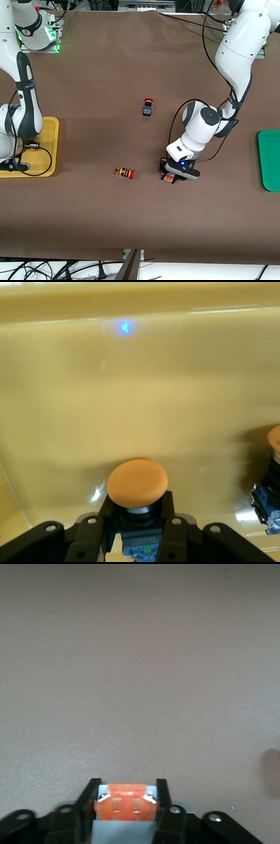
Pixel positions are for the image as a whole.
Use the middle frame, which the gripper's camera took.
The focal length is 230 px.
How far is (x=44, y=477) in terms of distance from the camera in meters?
0.166

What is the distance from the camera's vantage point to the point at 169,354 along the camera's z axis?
5.17 inches

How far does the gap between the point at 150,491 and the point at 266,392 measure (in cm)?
9.8

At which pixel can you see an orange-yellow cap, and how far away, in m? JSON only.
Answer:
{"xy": [138, 483], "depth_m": 0.136}

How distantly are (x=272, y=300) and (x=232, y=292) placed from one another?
0.96 inches

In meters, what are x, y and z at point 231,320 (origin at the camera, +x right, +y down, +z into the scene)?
(0.052, -0.058, 0.123)

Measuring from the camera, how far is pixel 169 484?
17.3cm

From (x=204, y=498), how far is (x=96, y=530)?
0.101m

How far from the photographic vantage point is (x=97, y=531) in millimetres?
111

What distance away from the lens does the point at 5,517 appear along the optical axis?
0.545 feet

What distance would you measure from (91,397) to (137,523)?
0.083 meters

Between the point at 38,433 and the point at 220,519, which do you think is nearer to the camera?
the point at 38,433

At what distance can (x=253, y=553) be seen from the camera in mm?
89

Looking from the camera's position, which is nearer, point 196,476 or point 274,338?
point 274,338

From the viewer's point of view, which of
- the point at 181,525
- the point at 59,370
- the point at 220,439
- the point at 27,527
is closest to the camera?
the point at 181,525

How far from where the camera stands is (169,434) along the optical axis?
15.4cm

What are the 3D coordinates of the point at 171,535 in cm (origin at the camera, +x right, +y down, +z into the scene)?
(1.5, 5.3, 10.4)

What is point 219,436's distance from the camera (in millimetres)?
156
